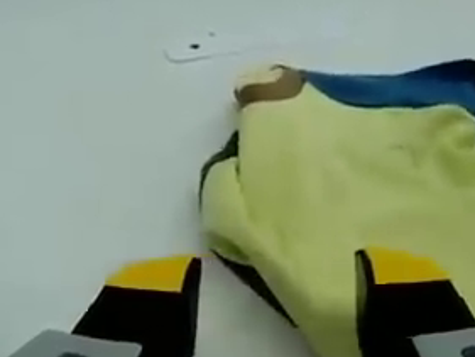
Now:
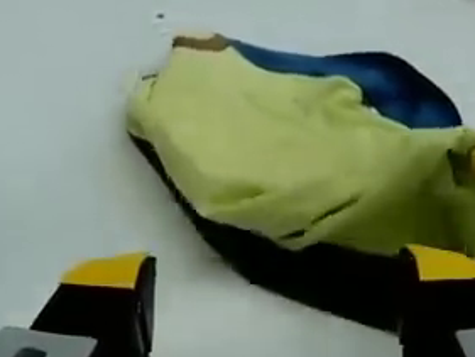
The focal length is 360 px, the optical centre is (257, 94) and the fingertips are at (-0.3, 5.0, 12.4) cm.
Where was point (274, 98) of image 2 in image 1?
[375, 147]
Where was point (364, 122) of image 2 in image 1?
out of view
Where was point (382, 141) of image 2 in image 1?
out of view
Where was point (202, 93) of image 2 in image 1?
[294, 160]
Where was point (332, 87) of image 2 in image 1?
[441, 120]
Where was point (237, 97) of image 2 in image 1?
[334, 155]
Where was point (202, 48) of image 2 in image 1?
[277, 97]
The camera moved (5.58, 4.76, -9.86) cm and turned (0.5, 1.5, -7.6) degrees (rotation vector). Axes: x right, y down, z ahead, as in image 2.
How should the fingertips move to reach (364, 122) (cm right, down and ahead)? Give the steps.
In image 1: out of view, so can't triangulate
Estimated depth ~ 31.5 cm
Right of the camera ~ 9.6 cm
Down from the camera ~ 2.5 cm
From the fingertips = (right, down, depth) - fingertips = (9.6, 2.5, 31.5) - (-0.3, 5.0, 12.4) = (9.9, -2.5, 19.1) cm
Between the fingers? no
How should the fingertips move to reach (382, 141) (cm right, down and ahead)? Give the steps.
In image 1: out of view, so can't triangulate
Estimated depth ~ 28.6 cm
Right of the camera ~ 10.4 cm
Down from the camera ~ 3.9 cm
From the fingertips = (right, down, depth) - fingertips = (10.4, 3.9, 28.6) - (-0.3, 5.0, 12.4) = (10.7, -1.1, 16.2) cm
Between the fingers? no
